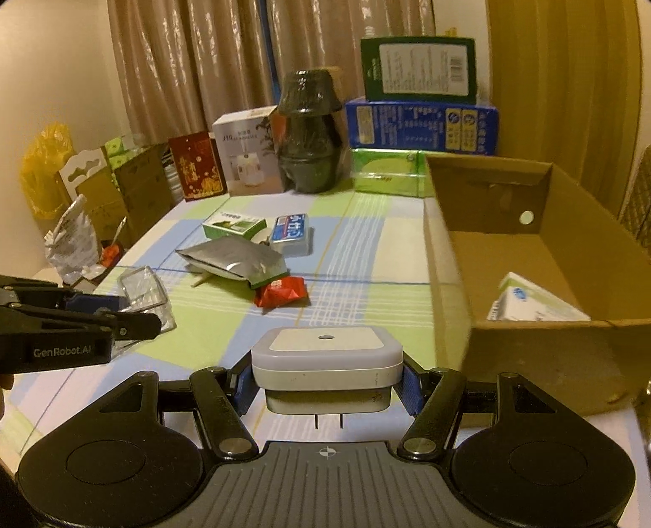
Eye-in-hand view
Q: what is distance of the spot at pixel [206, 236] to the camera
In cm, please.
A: 53.8 centimetres
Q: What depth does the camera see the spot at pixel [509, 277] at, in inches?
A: 10.9 inches
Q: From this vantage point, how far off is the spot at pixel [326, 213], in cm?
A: 55.4 centimetres
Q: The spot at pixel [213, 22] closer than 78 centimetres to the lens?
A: Nope
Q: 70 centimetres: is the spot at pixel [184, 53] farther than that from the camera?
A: Yep
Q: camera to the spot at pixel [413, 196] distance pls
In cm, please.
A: 57.2 centimetres
